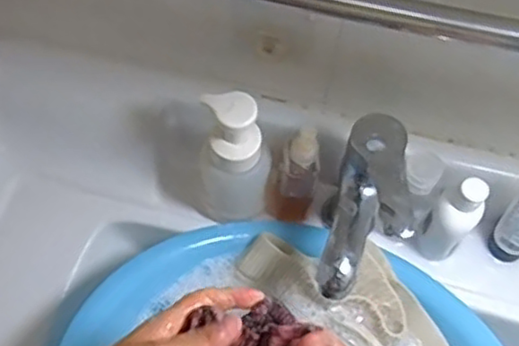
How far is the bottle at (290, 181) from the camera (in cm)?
59.5
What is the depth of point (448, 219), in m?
0.58
